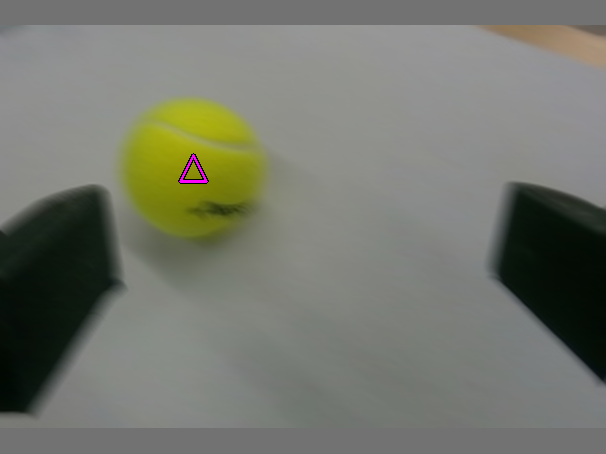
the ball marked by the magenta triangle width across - 6 cm.
